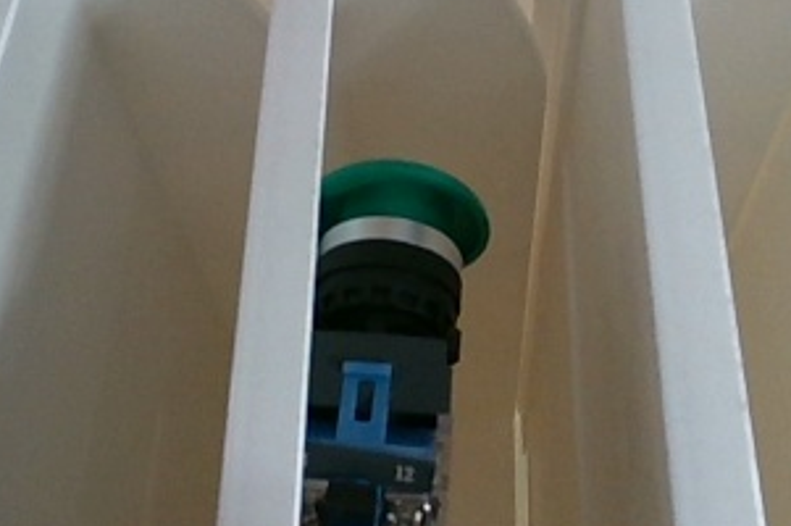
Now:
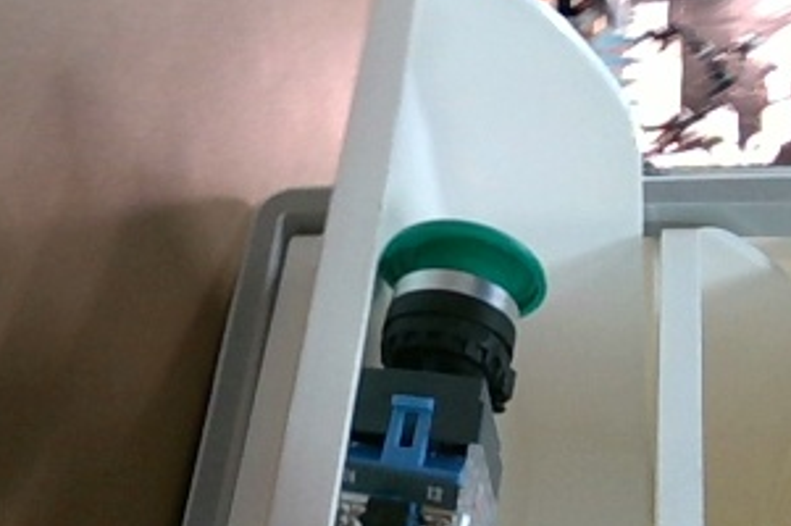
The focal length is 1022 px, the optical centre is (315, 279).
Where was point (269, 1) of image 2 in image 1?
out of view
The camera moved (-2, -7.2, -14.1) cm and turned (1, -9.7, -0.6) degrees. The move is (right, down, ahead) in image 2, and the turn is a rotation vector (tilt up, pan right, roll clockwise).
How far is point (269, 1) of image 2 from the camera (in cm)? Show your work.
Match in image 1: out of view, so can't triangulate
Depth by eye ~ 39.3 cm
